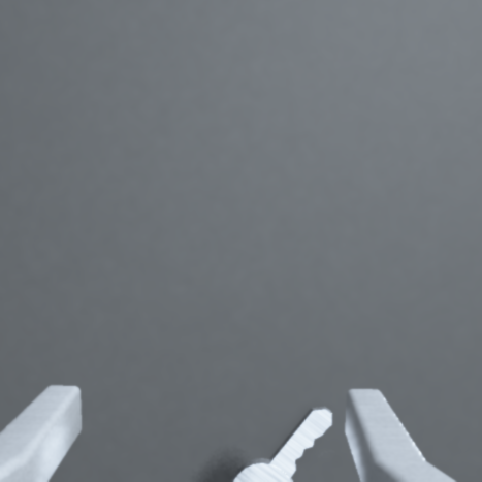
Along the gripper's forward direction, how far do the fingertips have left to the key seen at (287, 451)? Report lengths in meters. 0.040 meters
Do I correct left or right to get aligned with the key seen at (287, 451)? right
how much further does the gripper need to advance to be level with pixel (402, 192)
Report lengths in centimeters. 4.7 centimeters
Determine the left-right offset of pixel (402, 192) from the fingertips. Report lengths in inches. right: 2.3 inches
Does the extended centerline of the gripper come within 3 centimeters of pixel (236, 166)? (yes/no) no
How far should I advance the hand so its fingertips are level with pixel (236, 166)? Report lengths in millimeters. 46 millimeters
